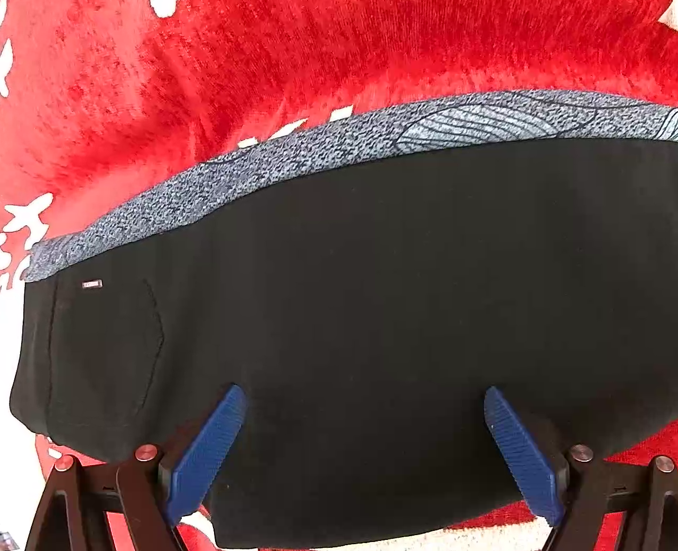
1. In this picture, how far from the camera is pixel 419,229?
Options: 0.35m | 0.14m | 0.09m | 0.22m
0.14m
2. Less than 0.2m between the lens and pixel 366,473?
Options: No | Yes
Yes
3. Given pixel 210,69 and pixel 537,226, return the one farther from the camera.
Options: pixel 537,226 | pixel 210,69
pixel 210,69
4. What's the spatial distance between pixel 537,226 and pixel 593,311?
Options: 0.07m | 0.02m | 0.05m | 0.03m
0.05m
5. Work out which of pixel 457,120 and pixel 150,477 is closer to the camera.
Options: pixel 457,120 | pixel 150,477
pixel 150,477
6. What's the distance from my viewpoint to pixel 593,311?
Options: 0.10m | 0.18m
0.10m
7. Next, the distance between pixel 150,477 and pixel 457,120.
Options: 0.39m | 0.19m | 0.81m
0.19m
